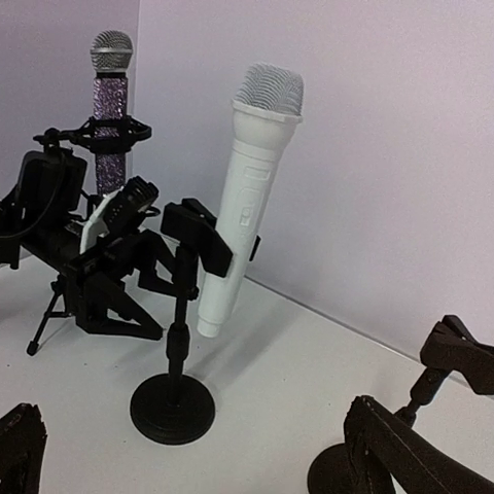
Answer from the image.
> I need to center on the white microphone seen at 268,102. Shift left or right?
right
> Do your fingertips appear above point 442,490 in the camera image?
yes
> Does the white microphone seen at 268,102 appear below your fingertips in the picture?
no
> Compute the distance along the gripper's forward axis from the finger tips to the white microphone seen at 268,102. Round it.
16 centimetres
